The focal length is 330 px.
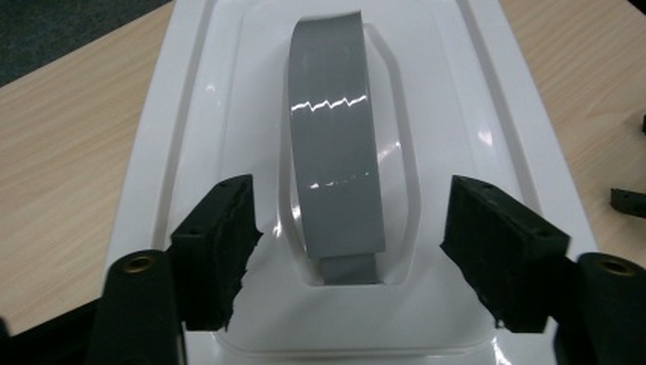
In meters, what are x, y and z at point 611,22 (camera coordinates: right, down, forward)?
(0.307, -0.169, 0.347)

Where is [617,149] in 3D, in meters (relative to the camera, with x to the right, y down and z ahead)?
(0.274, -0.030, 0.303)

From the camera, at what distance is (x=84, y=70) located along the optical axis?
309 mm

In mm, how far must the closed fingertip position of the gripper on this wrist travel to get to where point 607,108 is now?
343

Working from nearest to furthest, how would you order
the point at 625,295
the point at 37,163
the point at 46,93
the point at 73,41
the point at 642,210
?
the point at 625,295 → the point at 642,210 → the point at 37,163 → the point at 46,93 → the point at 73,41

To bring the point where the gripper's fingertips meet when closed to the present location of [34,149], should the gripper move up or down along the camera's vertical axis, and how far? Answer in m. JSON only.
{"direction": "up", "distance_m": 0.034}

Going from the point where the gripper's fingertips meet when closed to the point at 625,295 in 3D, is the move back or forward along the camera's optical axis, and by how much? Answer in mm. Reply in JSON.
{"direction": "back", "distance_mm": 55}

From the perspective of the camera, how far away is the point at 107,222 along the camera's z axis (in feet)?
0.877

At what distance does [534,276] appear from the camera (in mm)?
71

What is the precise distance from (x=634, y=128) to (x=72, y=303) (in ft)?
1.667

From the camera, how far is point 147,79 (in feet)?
1.013

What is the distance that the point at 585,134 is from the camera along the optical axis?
1.006 ft

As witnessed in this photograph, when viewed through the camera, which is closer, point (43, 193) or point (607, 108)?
point (43, 193)

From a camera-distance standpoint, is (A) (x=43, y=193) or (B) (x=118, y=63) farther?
(B) (x=118, y=63)

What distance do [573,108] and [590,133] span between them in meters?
0.028

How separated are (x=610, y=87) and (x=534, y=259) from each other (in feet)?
1.200

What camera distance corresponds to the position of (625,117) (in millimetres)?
313

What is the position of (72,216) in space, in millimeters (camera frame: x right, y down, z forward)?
(-204, 29, 267)

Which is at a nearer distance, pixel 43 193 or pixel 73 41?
pixel 43 193

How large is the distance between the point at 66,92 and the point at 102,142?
0.066 metres

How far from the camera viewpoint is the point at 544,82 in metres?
0.322

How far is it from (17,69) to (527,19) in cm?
133.3

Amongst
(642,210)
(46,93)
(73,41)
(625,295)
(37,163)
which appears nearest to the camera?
(625,295)

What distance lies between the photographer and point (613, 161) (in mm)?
299

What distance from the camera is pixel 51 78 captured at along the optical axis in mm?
305

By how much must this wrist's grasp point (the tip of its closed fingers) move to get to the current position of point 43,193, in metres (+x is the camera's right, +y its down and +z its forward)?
(-0.242, 0.003, 0.160)

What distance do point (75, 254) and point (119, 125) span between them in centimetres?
11.4
